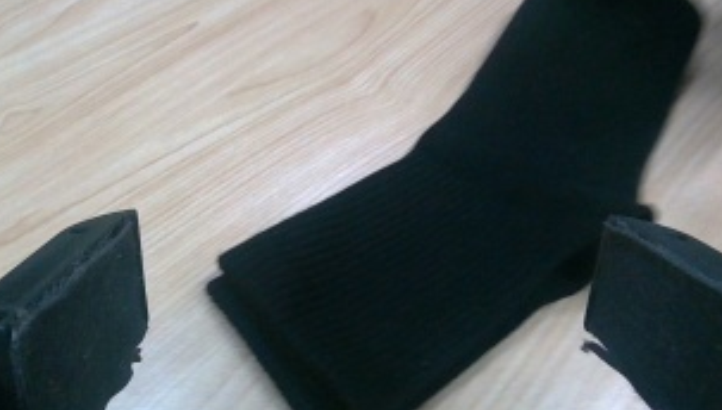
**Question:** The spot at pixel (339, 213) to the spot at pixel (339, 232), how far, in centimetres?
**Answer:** 0.9 centimetres.

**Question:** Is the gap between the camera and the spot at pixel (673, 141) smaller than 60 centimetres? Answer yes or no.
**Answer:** Yes.

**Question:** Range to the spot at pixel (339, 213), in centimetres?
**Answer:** 18.5 centimetres.

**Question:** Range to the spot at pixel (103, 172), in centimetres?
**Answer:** 20.7 centimetres.

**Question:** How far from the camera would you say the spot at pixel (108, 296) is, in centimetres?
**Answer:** 8.1 centimetres.

